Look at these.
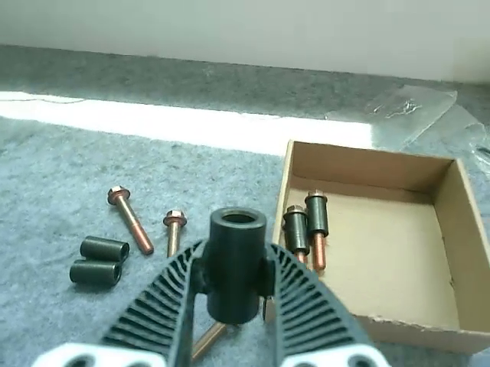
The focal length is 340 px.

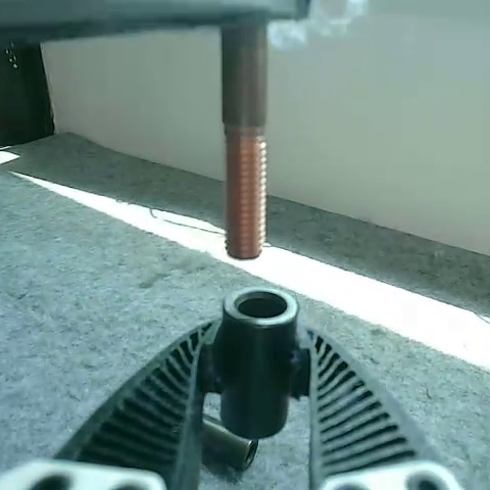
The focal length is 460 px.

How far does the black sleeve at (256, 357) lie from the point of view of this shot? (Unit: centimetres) 10.8
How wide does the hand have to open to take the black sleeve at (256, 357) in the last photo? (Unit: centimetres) 2.1
